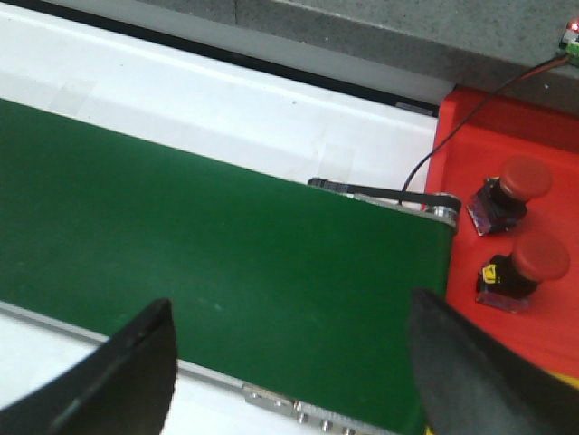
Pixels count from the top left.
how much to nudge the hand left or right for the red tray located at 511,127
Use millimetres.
Right: 217 mm.

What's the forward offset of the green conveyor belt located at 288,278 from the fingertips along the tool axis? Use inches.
~6.6 in.

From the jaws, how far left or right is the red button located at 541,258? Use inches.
Right: 6.6 in.

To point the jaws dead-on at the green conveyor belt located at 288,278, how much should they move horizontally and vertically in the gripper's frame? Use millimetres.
Left: 3 mm; down: 80 mm.

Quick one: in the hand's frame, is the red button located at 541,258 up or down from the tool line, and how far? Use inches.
Down: 2.7 in.

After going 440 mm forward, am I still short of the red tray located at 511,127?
No.

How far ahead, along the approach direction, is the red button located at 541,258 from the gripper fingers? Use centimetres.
~17.7 cm.

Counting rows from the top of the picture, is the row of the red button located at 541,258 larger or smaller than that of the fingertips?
Smaller.

